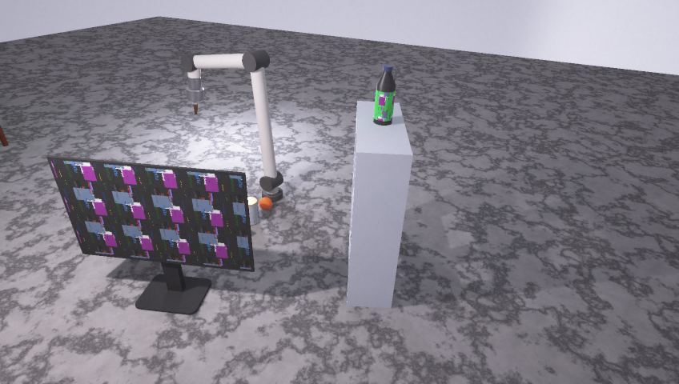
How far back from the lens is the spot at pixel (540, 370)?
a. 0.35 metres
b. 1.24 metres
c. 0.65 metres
b
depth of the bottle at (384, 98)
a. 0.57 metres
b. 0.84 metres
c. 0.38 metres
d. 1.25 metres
d
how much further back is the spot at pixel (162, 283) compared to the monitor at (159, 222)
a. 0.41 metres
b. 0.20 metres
b
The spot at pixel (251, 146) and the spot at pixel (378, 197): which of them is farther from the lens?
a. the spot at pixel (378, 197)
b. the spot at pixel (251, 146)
b
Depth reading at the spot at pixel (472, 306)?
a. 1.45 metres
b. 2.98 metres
a
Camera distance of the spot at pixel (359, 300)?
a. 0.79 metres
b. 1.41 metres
b
